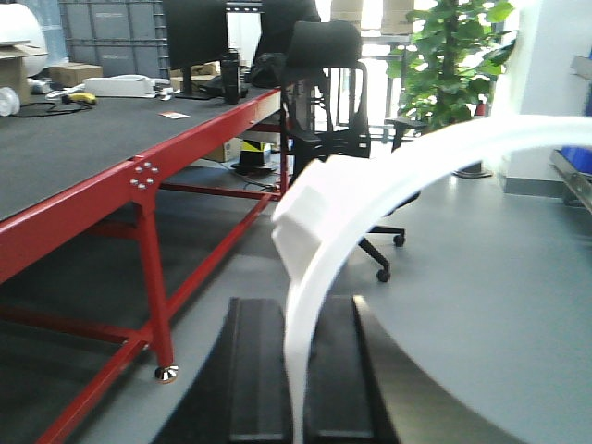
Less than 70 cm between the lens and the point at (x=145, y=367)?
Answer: No
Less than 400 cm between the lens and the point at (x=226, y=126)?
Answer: Yes
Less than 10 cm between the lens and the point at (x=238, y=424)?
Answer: Yes
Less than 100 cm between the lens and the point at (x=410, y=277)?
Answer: No
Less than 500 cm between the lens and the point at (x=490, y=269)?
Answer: Yes
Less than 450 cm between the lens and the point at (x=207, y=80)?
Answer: Yes
